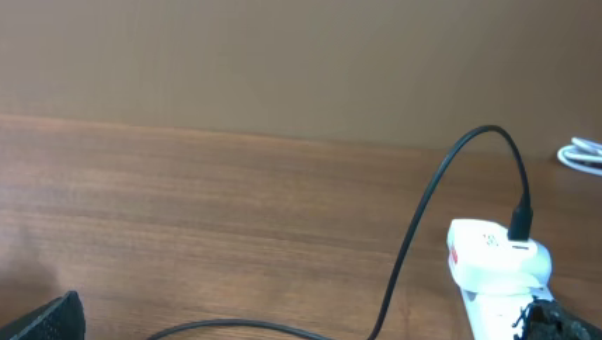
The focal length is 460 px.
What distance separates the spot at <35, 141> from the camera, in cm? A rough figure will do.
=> approx. 59 centimeters
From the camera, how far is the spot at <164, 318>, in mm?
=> approx. 338 millimeters
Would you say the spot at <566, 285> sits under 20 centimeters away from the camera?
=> no
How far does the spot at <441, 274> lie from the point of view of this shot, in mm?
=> approx. 398 millimeters
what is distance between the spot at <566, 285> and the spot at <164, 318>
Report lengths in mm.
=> approx. 334 millimeters
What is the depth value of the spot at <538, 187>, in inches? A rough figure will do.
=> approx. 22 inches
